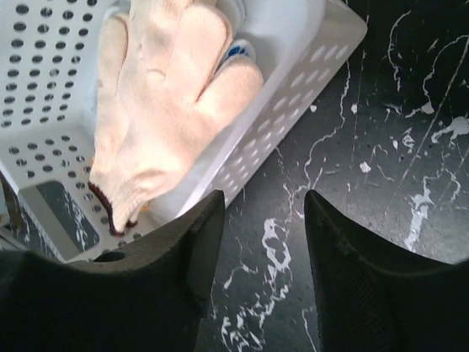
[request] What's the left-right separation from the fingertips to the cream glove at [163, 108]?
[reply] Roughly 7.3 centimeters to the left for the cream glove at [163, 108].
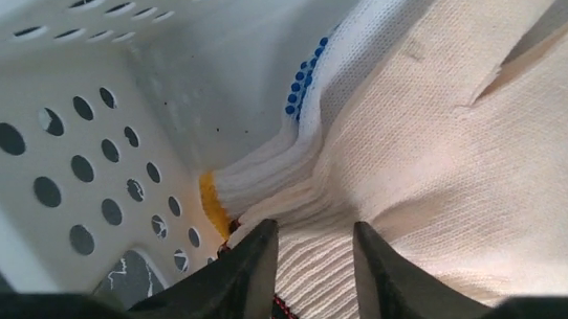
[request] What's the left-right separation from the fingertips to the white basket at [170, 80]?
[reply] Roughly 5.6 centimeters to the left for the white basket at [170, 80].
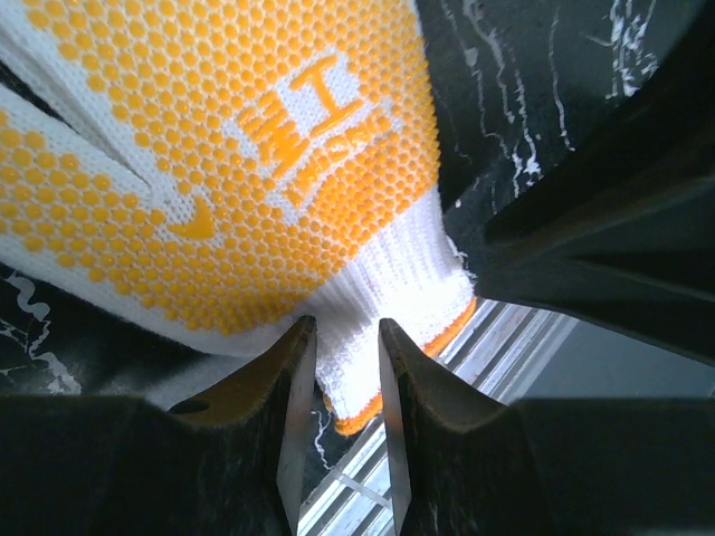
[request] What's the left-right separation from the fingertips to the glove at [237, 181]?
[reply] Roughly 3.0 centimeters to the left for the glove at [237, 181].
